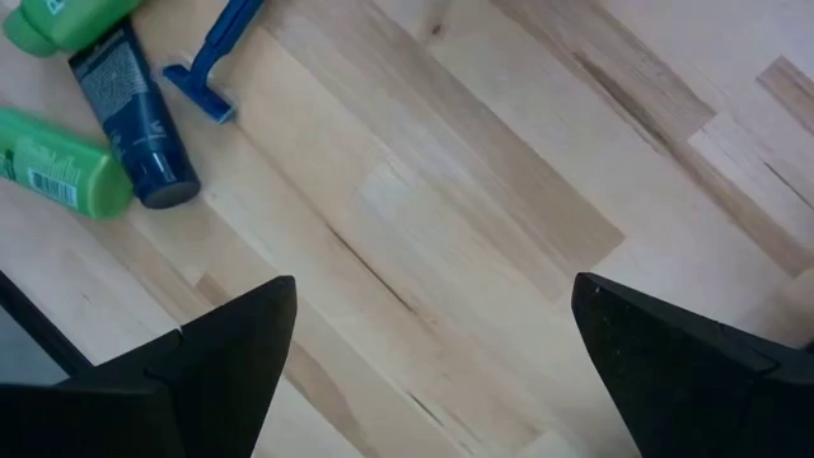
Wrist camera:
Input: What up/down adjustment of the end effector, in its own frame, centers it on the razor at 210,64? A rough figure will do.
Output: Up 59 mm.
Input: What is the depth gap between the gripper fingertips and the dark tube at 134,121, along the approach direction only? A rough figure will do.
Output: 108 mm.
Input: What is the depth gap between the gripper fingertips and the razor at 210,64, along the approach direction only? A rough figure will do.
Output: 113 mm.
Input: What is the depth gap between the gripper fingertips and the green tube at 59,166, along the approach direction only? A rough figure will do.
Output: 109 mm.
